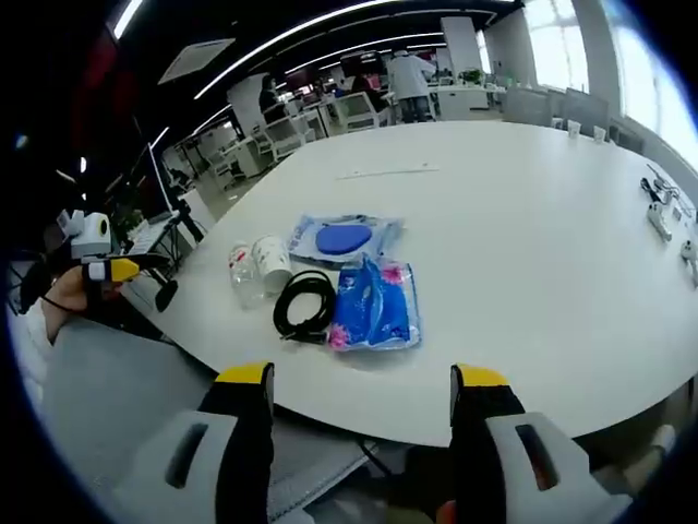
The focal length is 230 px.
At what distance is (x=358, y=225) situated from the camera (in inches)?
16.60

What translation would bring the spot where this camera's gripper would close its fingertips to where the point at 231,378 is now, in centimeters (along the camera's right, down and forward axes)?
(-6.8, -0.5, -4.5)

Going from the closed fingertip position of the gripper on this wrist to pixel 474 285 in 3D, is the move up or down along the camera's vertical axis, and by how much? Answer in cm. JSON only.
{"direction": "up", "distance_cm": 3.0}

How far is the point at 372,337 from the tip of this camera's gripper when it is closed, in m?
0.119

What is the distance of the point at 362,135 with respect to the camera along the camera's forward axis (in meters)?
0.955

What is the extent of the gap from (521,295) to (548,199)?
27.8 cm

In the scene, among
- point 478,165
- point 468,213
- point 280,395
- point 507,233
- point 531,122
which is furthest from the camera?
point 531,122

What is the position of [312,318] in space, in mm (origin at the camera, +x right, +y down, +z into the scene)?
(-61, 69, 296)

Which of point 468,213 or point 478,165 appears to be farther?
point 478,165

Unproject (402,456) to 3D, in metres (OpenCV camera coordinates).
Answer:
(0.044, 0.189, 0.168)

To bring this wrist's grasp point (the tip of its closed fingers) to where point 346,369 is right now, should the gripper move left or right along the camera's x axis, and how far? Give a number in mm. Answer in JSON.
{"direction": "left", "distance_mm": 26}

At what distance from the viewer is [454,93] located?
2133mm

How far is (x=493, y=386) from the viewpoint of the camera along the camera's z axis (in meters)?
0.076

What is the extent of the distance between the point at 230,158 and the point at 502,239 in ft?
16.164

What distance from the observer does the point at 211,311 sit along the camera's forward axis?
390 mm

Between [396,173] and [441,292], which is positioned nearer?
[441,292]

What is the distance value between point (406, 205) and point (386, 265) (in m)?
0.175

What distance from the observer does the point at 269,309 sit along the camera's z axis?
35.2cm

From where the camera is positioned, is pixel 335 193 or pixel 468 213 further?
pixel 335 193

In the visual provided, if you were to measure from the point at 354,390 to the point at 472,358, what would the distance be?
135 mm

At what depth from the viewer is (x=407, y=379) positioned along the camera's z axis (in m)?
0.224

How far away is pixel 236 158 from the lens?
12.177 feet

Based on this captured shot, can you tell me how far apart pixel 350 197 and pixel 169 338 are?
1.824 feet

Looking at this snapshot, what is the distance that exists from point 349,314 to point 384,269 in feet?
0.285

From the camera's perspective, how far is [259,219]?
604 mm

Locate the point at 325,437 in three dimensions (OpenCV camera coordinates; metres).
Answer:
(-0.036, 0.183, 0.196)

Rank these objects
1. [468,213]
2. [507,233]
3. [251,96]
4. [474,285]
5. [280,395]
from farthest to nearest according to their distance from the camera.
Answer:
[251,96]
[468,213]
[507,233]
[474,285]
[280,395]
